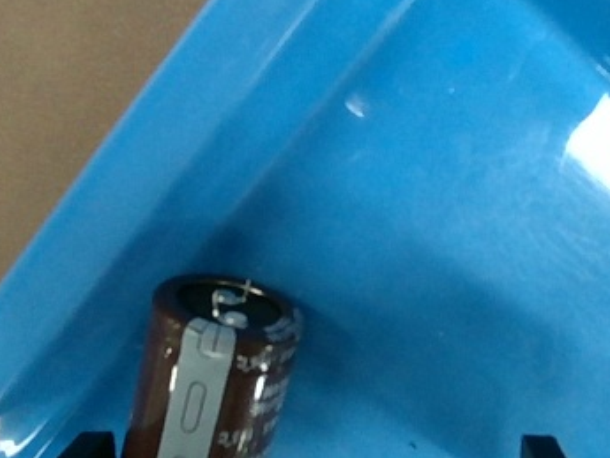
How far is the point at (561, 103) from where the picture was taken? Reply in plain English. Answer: About 132mm from the camera.
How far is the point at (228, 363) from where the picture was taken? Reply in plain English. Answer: About 126mm from the camera.
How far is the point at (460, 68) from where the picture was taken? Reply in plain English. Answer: About 133mm from the camera.
